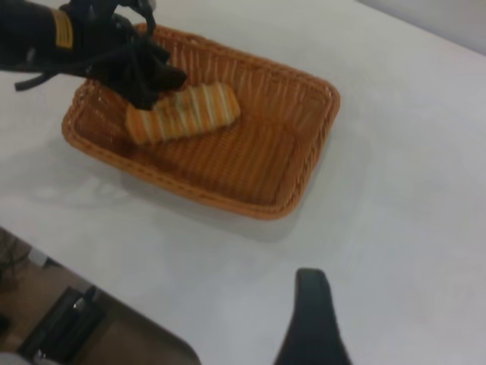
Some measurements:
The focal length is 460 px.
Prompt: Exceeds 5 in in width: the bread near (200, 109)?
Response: no

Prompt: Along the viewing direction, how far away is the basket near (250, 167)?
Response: Around 59.9 cm.

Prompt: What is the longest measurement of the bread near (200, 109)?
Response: My estimate is 14.3 cm.

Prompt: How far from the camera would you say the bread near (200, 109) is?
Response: About 58.7 cm.

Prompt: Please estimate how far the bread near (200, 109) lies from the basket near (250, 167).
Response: About 9.8 cm, straight-line.

